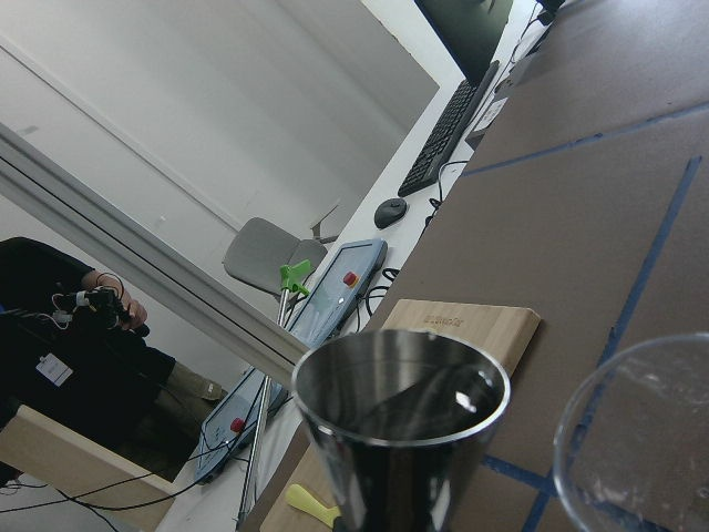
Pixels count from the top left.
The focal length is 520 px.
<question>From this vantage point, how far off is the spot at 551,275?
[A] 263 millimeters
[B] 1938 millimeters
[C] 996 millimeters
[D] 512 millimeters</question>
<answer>D</answer>
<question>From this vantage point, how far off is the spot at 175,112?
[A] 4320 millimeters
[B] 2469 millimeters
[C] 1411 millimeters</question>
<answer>B</answer>
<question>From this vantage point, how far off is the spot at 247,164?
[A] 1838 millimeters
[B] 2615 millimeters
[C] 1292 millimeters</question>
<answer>B</answer>
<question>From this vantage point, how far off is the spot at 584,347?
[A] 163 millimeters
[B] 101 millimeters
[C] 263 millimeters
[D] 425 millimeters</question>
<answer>D</answer>
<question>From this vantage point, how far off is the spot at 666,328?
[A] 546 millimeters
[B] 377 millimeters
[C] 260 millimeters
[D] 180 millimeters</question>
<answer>B</answer>
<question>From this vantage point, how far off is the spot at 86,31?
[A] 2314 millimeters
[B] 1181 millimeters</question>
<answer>A</answer>
